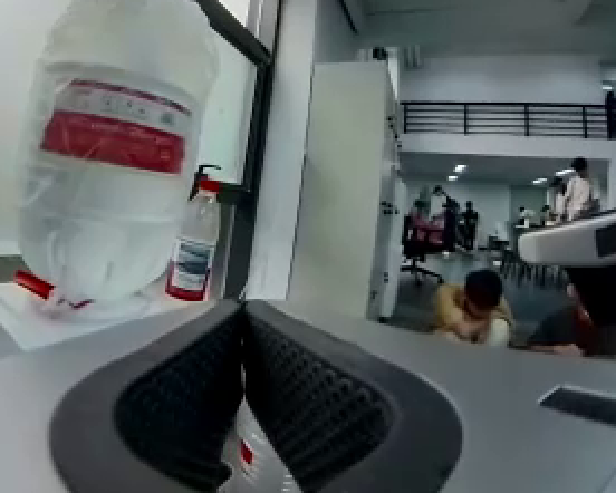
Operator: Estimate the real-world distance between pixel (376, 32) and pixel (512, 41). Report lengths in meters. Leave out the unit.
Robot: 1.24
Operator: How much deeper does pixel (376, 32) sit in the image than pixel (83, 112)? Report lengths in meters. Leave out the unit.
Robot: 2.47
Operator: What's the straight distance from pixel (5, 112) over to pixel (85, 97)? Report lengths in meters. Leave out the unit.
Robot: 0.60
Operator: What's the distance from my viewpoint to pixel (340, 128)? Report lengths in meters. Leave out the unit.
Robot: 1.71
